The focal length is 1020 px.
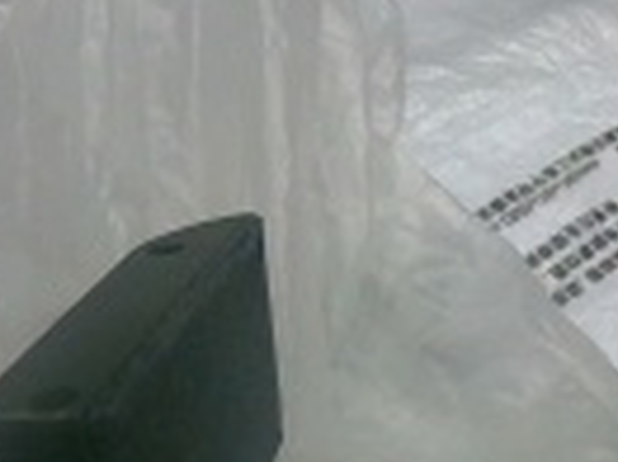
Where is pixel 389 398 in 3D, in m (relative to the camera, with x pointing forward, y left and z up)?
(0.141, -0.011, -0.023)

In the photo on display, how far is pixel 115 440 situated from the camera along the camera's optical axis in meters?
0.073

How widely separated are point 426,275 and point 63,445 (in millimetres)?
91

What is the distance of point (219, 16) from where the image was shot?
14.7 centimetres

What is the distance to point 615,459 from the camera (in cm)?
11.6

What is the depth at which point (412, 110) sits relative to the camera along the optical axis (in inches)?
8.77

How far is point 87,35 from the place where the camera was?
13.5 centimetres

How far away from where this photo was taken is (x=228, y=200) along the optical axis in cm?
13.9

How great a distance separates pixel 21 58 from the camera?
0.417ft

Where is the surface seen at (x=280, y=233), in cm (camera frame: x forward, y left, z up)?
(13.6, 0.3, 0.0)

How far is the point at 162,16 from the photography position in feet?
0.479

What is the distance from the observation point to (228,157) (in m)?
0.144

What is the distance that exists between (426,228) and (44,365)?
0.299ft

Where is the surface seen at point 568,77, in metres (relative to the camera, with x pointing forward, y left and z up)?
(0.230, -0.059, 0.035)

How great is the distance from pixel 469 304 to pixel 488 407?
0.020 metres

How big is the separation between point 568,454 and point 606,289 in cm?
7.2
